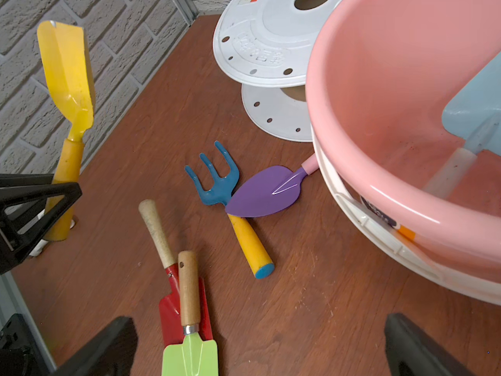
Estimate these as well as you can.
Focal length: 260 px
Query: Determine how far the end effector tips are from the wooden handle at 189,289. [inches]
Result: approx. 9.7 inches
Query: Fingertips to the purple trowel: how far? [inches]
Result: approx. 10.2 inches
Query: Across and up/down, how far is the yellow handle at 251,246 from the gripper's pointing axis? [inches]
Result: left 0.5 inches and down 4.4 inches
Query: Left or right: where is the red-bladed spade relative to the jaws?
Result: left
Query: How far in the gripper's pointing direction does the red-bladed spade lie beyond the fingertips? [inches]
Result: approx. 6.3 inches
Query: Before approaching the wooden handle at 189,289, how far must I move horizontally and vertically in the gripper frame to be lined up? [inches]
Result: left 3.5 inches and down 6.3 inches
